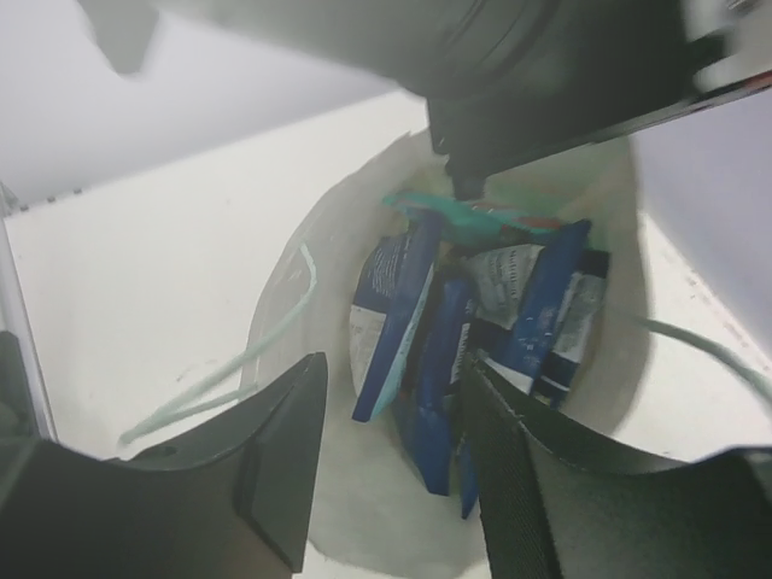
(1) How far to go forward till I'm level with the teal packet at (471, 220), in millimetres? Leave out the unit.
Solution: 139
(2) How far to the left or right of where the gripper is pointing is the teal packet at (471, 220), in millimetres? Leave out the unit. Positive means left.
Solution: -47
